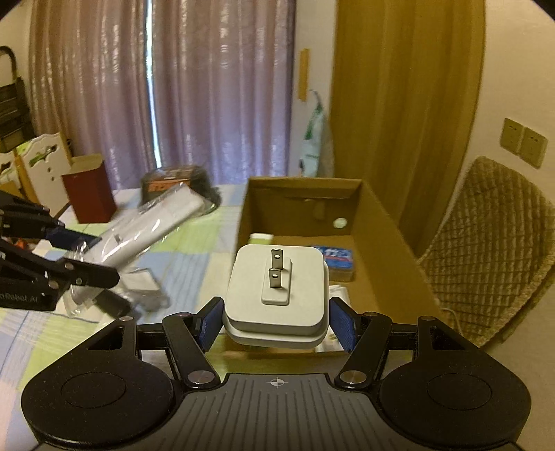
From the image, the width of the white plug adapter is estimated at 5.3 centimetres.
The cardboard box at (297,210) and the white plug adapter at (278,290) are 35.9 centimetres apart.
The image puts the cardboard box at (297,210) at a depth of 47.9 centimetres.
